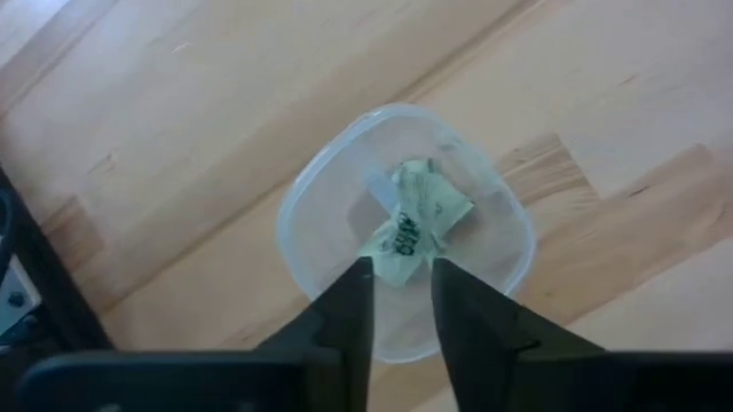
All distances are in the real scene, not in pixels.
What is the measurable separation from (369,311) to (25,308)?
0.24 meters

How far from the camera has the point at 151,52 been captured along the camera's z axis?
0.694 ft

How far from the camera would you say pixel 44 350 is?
0.20 metres

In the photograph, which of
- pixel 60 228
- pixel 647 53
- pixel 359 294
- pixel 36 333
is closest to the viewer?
pixel 359 294

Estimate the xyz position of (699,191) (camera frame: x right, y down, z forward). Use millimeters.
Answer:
(151, -8, 168)

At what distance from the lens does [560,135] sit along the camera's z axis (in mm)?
176

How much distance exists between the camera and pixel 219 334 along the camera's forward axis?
0.22 metres

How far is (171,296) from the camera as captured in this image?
22.1 centimetres

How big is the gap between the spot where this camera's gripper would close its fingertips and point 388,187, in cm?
8.7

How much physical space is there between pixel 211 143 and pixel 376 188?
0.10 meters

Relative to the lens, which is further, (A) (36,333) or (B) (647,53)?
(A) (36,333)

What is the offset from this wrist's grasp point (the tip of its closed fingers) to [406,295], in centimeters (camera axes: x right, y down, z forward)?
(0.9, 2.6, 8.5)

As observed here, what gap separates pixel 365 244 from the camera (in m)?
0.20

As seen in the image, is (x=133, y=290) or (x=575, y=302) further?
(x=133, y=290)

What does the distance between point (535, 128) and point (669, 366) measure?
0.16 metres

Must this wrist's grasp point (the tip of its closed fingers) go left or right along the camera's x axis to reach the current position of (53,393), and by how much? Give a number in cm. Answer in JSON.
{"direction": "left", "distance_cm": 4.1}

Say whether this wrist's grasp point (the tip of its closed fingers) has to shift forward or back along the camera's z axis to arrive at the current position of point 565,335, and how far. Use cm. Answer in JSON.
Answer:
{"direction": "back", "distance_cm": 4.6}

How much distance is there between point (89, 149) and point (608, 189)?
0.29 m

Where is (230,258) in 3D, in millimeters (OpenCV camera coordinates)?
(-80, 28, 212)

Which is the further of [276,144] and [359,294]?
[276,144]

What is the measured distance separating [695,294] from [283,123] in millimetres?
219

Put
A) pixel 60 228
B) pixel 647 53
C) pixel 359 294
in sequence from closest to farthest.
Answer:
pixel 359 294 < pixel 647 53 < pixel 60 228

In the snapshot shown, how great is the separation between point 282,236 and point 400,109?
9.3cm

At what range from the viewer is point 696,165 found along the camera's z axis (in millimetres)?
167

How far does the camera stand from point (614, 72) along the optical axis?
6.70 inches

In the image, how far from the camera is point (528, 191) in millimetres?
181

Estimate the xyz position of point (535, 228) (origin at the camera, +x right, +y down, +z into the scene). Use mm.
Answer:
(81, 9, 182)
